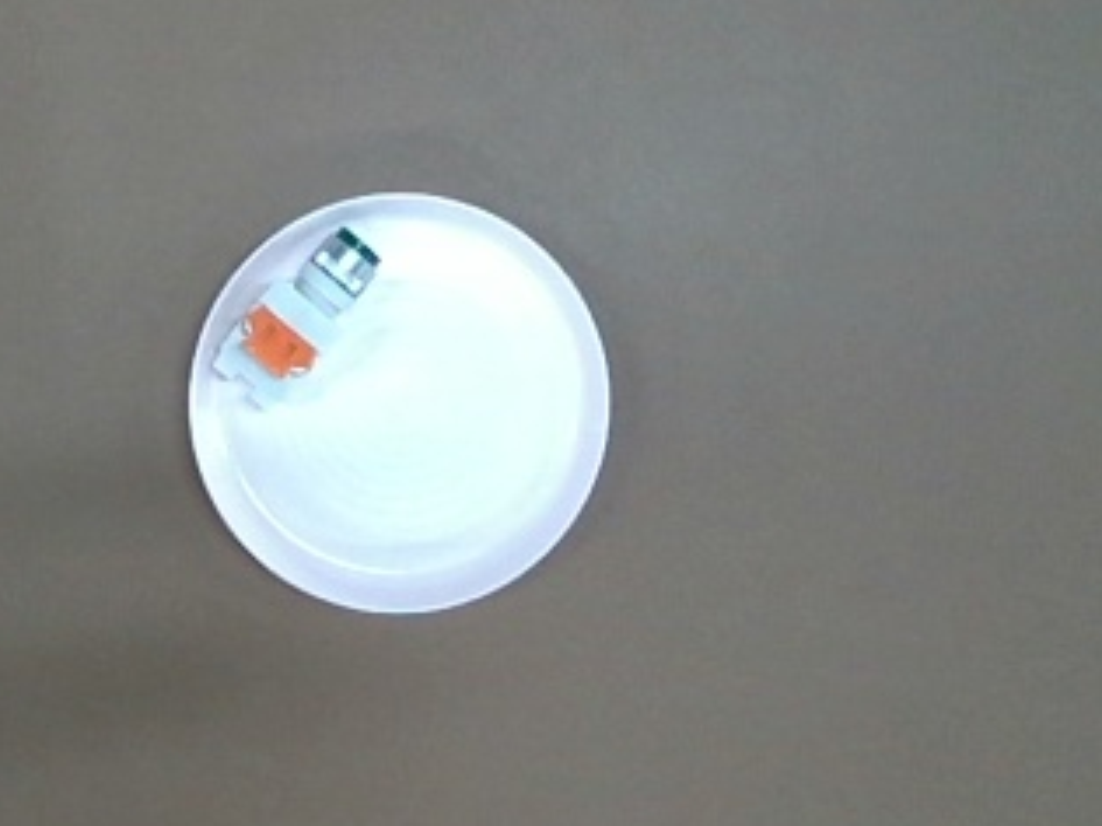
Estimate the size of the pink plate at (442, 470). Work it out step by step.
True size ≈ 18.7 cm
Opposite edges: (187, 404), (610, 404)
Size in the image = 610 - 187 = 423 px
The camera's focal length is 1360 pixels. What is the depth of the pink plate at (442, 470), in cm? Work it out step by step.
Distance from the camera = focal length × true size / size in the image = 1360 × 18.7 / 423 = 60.1 cm
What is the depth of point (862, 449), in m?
0.615
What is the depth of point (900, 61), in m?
0.601
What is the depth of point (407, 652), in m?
0.621
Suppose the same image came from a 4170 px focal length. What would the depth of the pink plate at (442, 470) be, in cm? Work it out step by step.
Distance from the camera = focal length × true size / size in the image = 4170 × 18.7 / 423 = 184.3 cm
